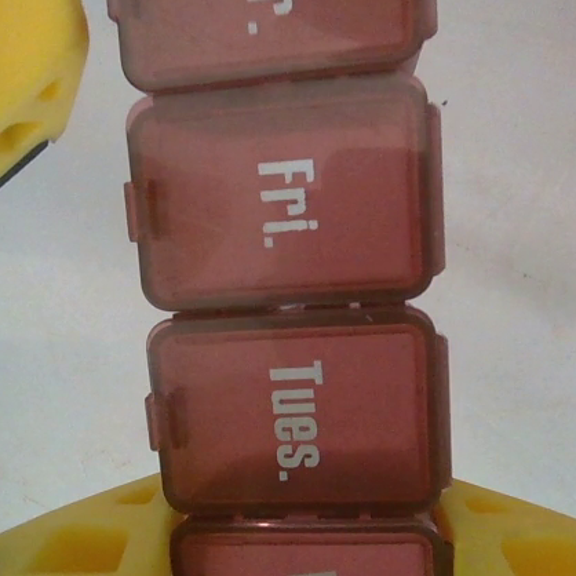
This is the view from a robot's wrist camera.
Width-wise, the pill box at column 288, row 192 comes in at 0.027 m.
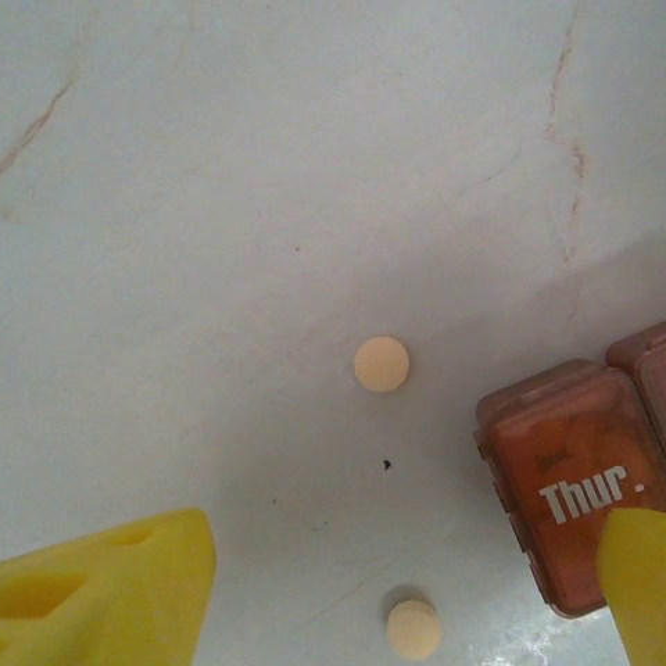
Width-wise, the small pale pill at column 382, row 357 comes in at 0.011 m.
